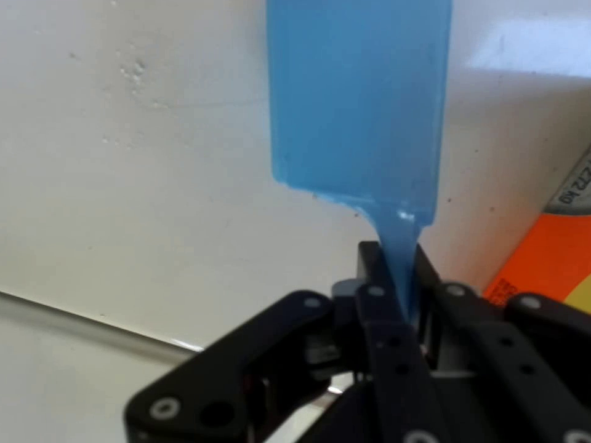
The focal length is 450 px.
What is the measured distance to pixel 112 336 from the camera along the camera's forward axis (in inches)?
7.78

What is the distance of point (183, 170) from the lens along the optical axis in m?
0.177

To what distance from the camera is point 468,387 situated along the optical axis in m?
0.092

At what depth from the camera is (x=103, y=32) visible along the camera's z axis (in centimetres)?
15.5

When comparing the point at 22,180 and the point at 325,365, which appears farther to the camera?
the point at 22,180

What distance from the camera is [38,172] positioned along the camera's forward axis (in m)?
0.166

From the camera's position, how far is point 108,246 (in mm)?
182

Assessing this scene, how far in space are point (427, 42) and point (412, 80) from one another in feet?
0.036

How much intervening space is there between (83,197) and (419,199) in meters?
0.123

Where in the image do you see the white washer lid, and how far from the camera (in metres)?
(123, 202), 0.177 metres

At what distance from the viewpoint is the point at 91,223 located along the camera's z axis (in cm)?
17.7

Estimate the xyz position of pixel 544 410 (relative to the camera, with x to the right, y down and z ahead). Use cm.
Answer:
(4.1, 3.2, 7.4)

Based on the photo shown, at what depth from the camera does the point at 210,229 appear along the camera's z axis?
0.189m

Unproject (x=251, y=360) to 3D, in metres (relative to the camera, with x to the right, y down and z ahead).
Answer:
(-0.009, 0.030, 0.097)

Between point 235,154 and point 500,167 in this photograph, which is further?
point 500,167

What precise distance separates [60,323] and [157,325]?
39 millimetres

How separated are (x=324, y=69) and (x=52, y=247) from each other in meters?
0.123

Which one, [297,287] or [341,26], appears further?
[297,287]
